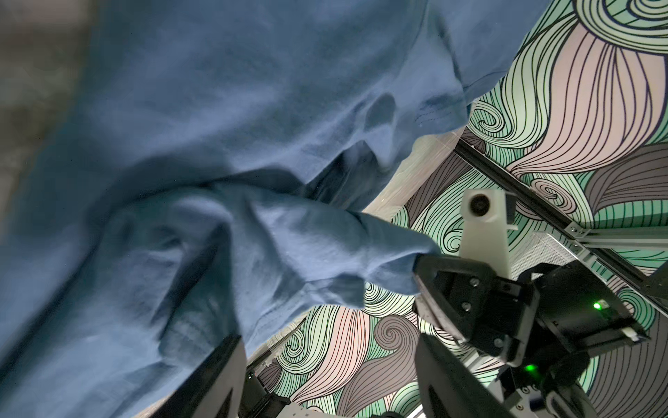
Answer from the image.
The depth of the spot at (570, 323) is 0.231 metres.
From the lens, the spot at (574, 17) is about 0.290 metres away.
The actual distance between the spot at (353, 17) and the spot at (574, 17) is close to 0.400 metres.
